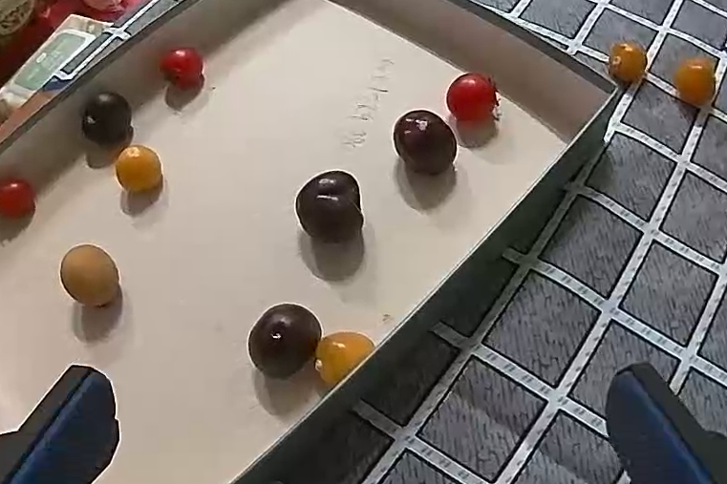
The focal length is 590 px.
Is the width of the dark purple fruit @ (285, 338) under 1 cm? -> no
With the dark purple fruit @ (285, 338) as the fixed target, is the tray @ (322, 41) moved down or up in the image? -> down
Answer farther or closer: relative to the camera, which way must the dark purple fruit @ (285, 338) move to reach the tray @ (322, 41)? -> farther
